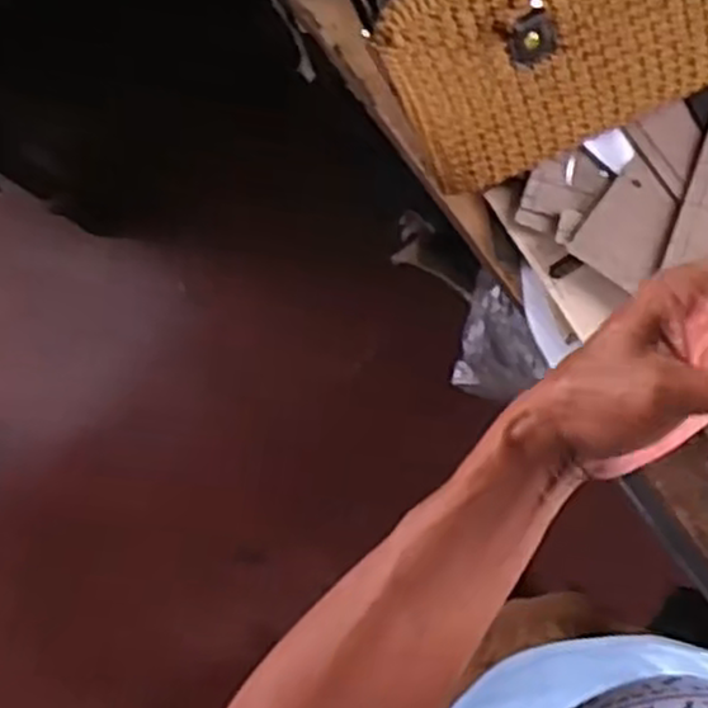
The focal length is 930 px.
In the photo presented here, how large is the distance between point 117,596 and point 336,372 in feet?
2.04

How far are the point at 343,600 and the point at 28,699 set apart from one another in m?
1.68

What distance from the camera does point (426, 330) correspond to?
6.006ft

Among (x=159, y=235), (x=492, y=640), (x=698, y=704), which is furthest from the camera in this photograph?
(x=159, y=235)

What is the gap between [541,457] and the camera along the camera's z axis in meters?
0.40

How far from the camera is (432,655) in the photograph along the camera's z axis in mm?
400

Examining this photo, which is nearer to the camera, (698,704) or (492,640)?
(698,704)

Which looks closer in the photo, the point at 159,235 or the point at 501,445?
the point at 501,445

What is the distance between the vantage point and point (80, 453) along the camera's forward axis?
6.106 feet

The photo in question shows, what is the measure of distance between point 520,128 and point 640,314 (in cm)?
25.1

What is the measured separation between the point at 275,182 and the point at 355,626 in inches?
55.95

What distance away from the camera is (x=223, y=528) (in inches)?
76.48

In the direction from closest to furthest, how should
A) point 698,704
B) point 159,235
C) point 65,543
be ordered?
point 698,704 → point 159,235 → point 65,543

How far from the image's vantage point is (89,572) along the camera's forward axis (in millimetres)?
1884

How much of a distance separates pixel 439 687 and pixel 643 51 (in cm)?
39.6

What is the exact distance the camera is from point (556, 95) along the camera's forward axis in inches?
22.55

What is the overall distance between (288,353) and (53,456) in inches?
18.94

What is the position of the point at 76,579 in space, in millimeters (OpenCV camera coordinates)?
(-529, 441, 1875)

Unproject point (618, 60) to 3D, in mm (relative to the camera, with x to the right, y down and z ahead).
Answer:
(164, -181, 563)

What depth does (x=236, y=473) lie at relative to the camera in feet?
6.27

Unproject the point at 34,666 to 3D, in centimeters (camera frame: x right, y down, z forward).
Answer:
(-60.5, 60.7, 186.3)

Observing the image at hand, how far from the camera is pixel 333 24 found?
734mm
